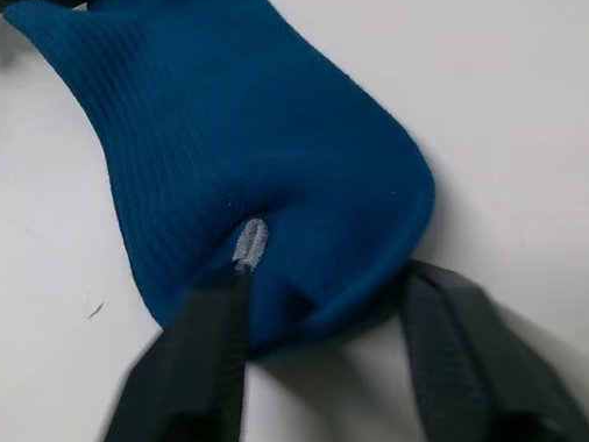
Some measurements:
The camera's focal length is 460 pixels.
Estimate the camera's range to pixel x=228, y=249. (in mm) Leave out the unit.
Answer: 118
does the camera sit more than 190 mm from pixel x=284, y=113
True or false?
Answer: False
what is distance of pixel x=458, y=366 to the camera
(in mm) Leave out the unit.
Answer: 66
If I'm looking through this camera, how far away is pixel x=447, y=228 (mm)? Leave out the unit.
Answer: 106
nearer the camera? pixel x=186, y=179 or pixel x=480, y=301
Answer: pixel x=480, y=301
Has pixel x=137, y=64 got more than 100 mm of space between it and the camera? True or false?
Answer: True
What distance is there between pixel x=228, y=249 and pixel x=447, y=228 (mm)? Leave out the unit.
Answer: 54
